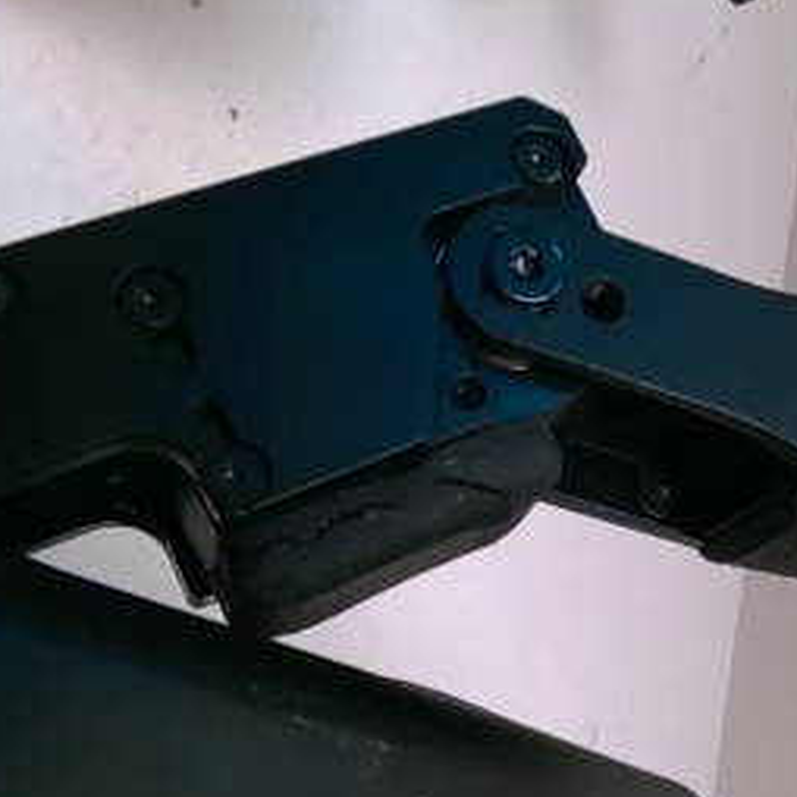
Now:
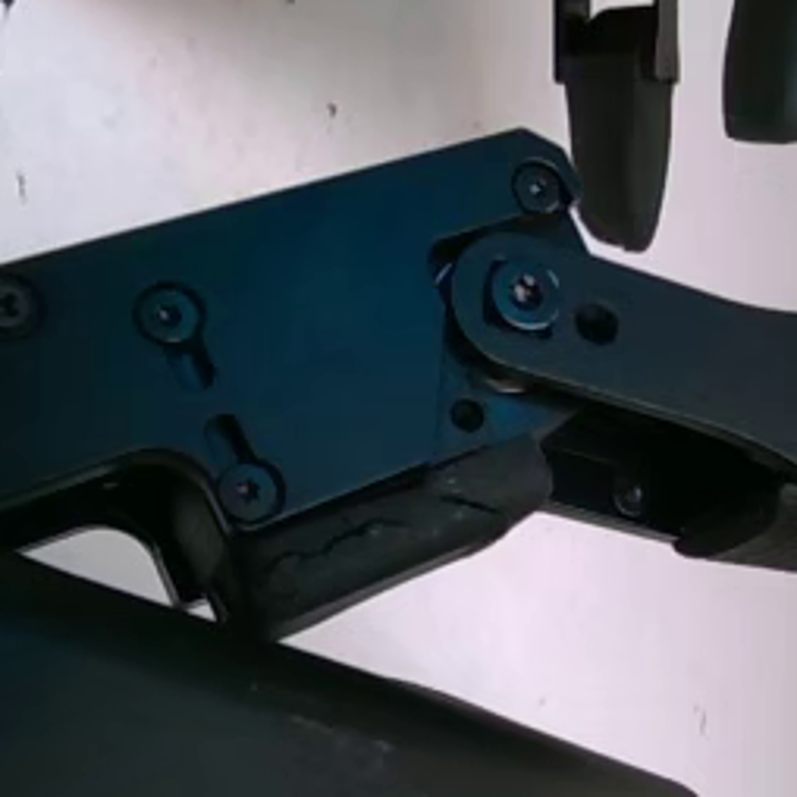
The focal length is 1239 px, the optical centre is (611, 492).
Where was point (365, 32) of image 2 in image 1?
[276, 40]
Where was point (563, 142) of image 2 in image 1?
hidden
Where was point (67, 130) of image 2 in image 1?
out of view
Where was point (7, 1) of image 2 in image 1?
out of view
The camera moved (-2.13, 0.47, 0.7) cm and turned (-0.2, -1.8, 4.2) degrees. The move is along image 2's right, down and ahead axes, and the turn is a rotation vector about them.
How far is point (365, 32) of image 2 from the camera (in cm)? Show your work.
Same point in image 1: (276, 40)
Lens distortion: small
Corrected for the turn = (276, 40) rotated by (0.2, 1.8, -4.2) degrees = (285, 63)
Parallax in x = 285 - 365 = -80 px
Pixels from centre = 285 - 611 = -326 px
Depth = (focal length * move right - pixels from centre * move ahead) / parallax = (1239 * (-2.13) - (-326) * 0.7) / (-80) = (-2639.07 - (-228.2)) / (-80) = -2410.87 / (-80) = 30.1 cm
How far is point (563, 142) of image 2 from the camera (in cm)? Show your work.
Same point in image 1: hidden, so can't triangulate
Estimated depth: about 40.7 cm
